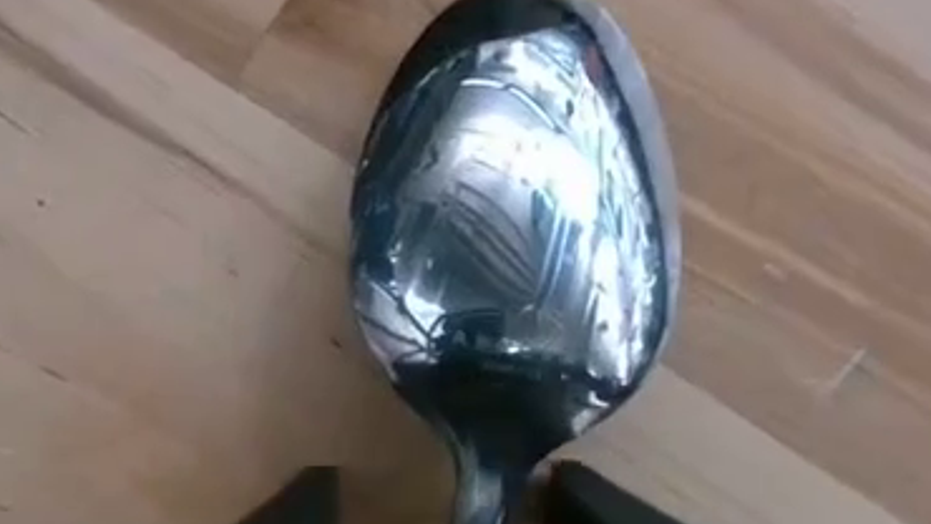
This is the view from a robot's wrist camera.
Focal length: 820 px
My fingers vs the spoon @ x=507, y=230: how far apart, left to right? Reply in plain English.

Roughly 0.4 centimeters right for the spoon @ x=507, y=230.

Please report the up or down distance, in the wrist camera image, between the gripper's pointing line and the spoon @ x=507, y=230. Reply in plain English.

3.8 centimeters up in the wrist view.

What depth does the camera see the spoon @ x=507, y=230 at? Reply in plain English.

Maybe 8.9 centimeters.

